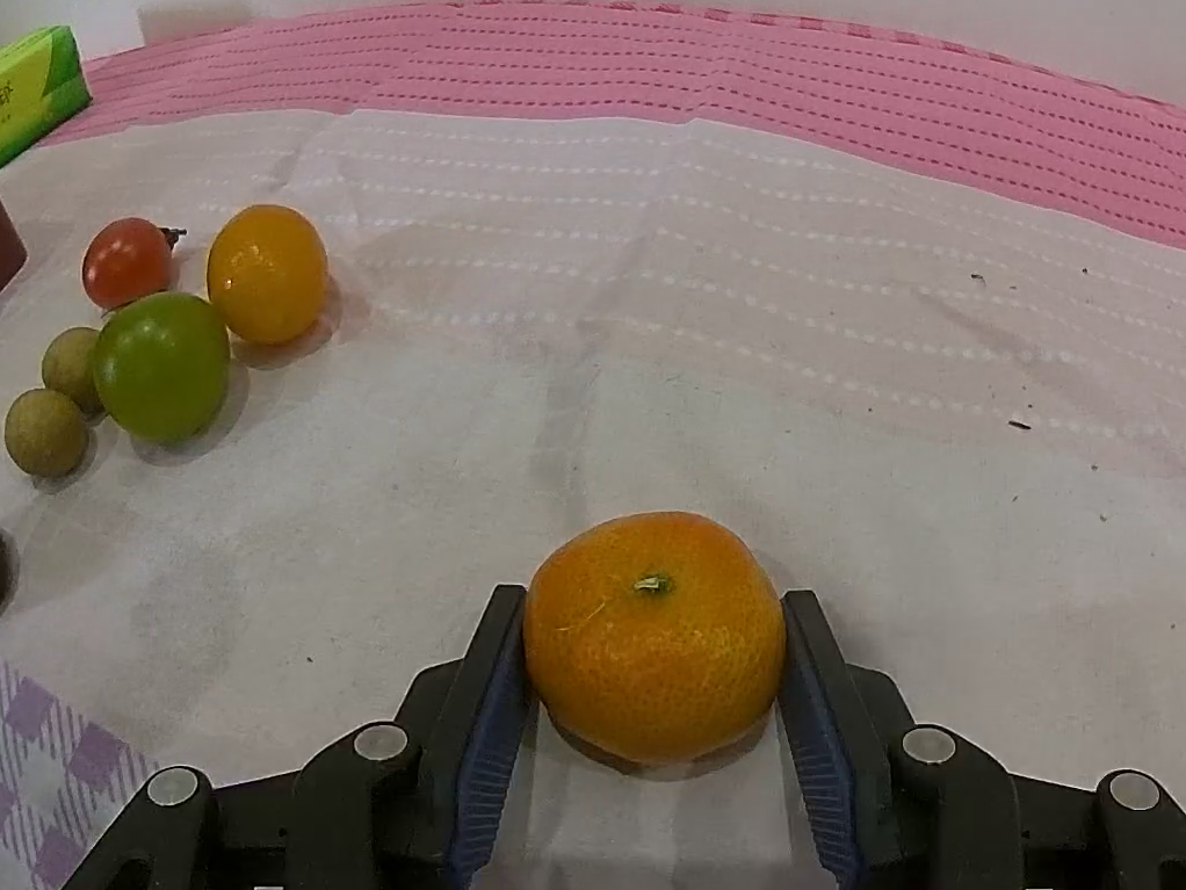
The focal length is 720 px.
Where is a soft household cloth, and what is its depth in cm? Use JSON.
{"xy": [1122, 435], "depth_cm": 15.8}
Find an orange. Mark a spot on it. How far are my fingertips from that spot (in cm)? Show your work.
Where the fingertips would meet: pixel (656, 620), depth ≈ 12.9 cm
Orange: pixel (651, 629), depth ≈ 9.6 cm
Forward = object depth − fingertip depth = 9.6 − 12.9 = -3.3 cm
Right of the fingertips ≈ -0.1 cm
Down from the fingertips ≈ -0.8 cm
Total distance = √(forward² + right² + down²) = √((-3.3)² + (-0.1)² + (-0.8)²) = 3.4 cm
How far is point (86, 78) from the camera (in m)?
0.372
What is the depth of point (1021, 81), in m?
0.299
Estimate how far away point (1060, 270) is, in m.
0.203
